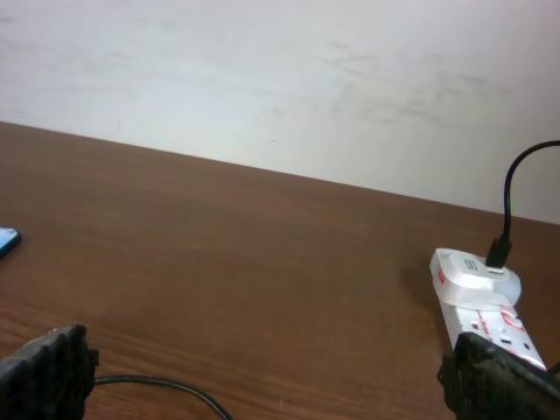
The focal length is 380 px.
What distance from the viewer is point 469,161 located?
57.7cm

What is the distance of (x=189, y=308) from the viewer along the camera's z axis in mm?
339

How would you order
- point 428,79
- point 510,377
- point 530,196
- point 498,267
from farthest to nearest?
1. point 530,196
2. point 428,79
3. point 498,267
4. point 510,377

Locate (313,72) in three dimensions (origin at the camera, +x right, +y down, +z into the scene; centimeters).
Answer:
(4.8, -20.0, 55.2)

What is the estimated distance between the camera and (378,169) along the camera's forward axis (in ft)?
1.99

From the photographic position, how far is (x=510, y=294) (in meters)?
0.34

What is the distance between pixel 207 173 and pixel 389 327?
0.37 m

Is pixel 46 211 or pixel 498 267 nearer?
pixel 498 267

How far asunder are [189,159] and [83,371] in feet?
1.87

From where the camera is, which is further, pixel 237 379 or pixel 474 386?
pixel 237 379

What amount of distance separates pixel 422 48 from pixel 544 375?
0.53 meters

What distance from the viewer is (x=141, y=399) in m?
0.26

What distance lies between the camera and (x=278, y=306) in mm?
357

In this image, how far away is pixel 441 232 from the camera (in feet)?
1.74

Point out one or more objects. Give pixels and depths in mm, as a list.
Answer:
- black plug (498, 250): 350 mm

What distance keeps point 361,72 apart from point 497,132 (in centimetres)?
21.6

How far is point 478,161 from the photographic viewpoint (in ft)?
1.89

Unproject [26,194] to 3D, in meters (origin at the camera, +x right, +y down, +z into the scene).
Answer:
(-0.321, -0.020, 0.470)
